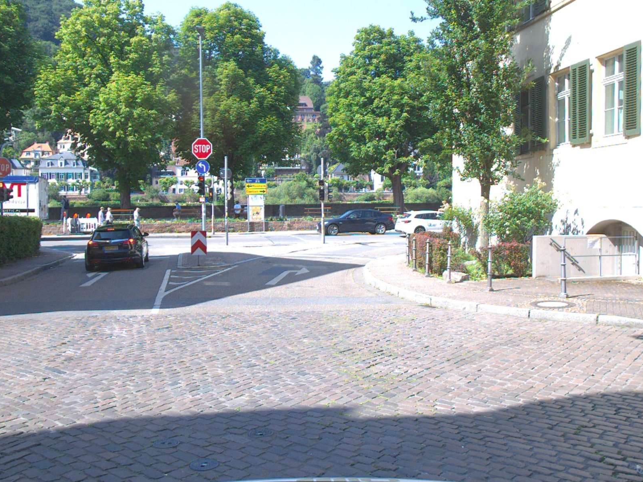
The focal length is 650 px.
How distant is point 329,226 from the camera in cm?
4033

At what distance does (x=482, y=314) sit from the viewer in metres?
10.6

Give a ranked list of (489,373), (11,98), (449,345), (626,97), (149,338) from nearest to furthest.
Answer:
(489,373), (449,345), (149,338), (626,97), (11,98)

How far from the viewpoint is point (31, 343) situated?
8201mm

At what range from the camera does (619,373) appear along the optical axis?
653 cm

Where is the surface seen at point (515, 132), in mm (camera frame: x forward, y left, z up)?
(16320, -4850, 2594)

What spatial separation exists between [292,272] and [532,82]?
26.4ft

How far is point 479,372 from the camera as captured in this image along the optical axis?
6.58 metres

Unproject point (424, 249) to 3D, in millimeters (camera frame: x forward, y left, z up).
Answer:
(16818, -2676, -202)

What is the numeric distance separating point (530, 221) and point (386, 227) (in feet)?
84.9

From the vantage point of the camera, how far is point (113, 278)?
1768 cm

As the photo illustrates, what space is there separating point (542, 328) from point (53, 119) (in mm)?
41372

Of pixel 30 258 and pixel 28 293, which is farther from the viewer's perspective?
pixel 30 258

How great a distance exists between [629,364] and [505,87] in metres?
10.7

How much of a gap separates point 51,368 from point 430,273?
35.8ft

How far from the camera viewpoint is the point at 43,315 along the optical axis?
428 inches

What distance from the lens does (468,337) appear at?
27.9 feet

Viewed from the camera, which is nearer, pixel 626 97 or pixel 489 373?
pixel 489 373

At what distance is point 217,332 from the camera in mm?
9194

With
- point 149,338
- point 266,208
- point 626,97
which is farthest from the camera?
point 266,208

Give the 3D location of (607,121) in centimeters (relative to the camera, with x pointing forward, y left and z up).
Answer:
(1509, -662, 264)

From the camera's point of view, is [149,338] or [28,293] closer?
[149,338]

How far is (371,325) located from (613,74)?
900cm
